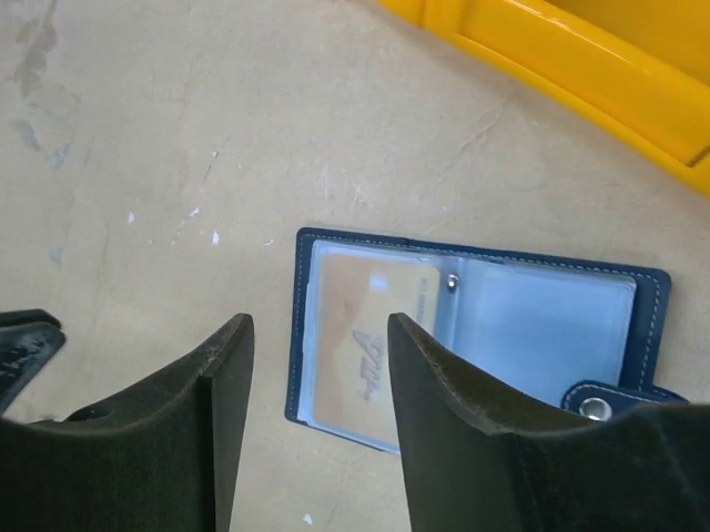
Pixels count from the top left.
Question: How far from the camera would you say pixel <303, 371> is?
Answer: Pixel <303, 371> sits about 0.251 meters away.

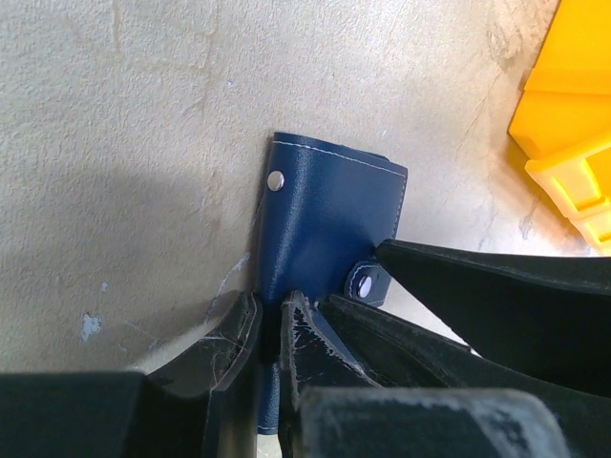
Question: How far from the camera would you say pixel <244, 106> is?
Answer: Pixel <244, 106> sits about 0.133 meters away.

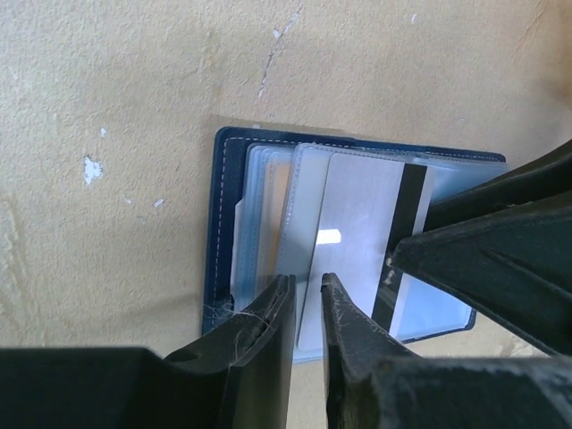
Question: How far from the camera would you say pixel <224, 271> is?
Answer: Pixel <224, 271> sits about 0.150 meters away.

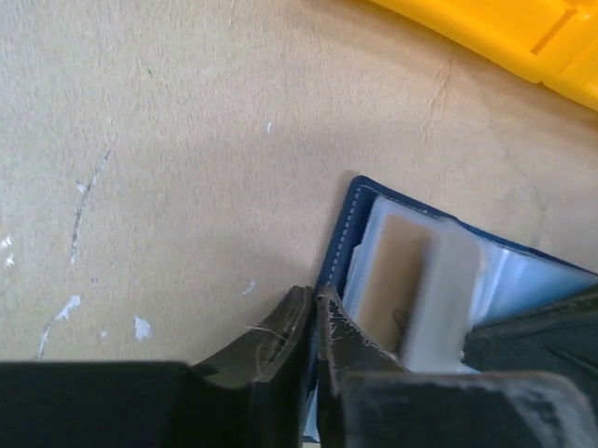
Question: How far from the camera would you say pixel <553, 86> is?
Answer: Pixel <553, 86> sits about 0.163 meters away.

